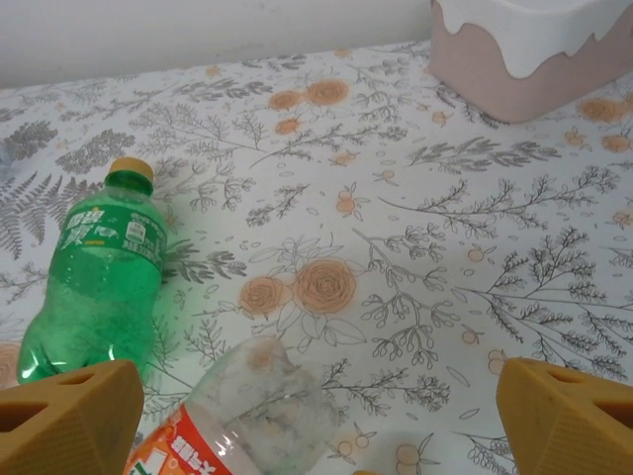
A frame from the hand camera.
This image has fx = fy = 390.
Which is farther out, the point at (514, 219) or the point at (115, 309)?
the point at (514, 219)
The point at (335, 236) is how far from the camera? Answer in centimeters. Roughly is fine. Don't use digits.
twenty-seven centimetres
How far from the camera would you say the point at (304, 286) is? Answer in centimeters. Roughly is fine. Don't use digits.
twenty-five centimetres
Depth to the point at (198, 172), please. Answer in centimeters. Roughly is fine. Don't use digits.
thirty-three centimetres
How much is the distance from the point at (304, 286) to the point at (431, 75)? Answer in centimeters. Roughly is fine. Don't use digits.
twenty-four centimetres
